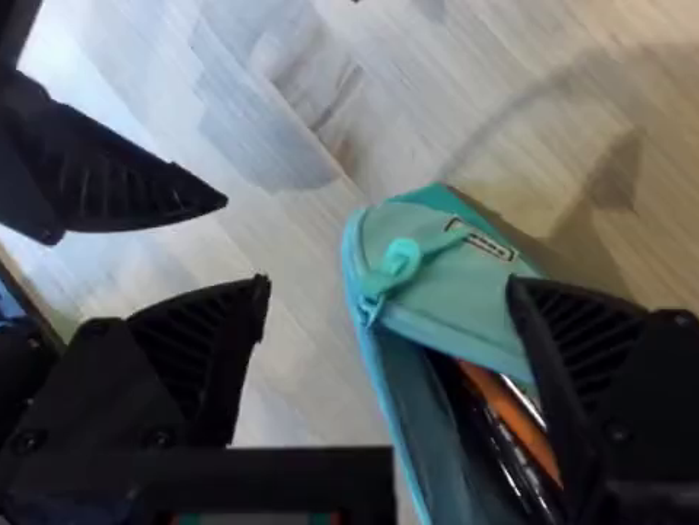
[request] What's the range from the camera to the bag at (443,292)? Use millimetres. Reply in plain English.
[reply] From where the picture was taken, the bag at (443,292) is about 219 mm away.
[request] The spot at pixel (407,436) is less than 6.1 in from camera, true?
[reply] No
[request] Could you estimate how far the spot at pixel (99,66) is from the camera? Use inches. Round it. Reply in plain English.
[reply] From the viewpoint of this photo, the spot at pixel (99,66) is 14 in away.
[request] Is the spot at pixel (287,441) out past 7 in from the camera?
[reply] Yes
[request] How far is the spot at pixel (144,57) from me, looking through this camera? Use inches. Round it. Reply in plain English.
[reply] The distance from the camera to the spot at pixel (144,57) is 14 in.
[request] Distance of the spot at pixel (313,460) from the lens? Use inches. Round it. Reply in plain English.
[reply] In camera coordinates, the spot at pixel (313,460) has a depth of 4 in.
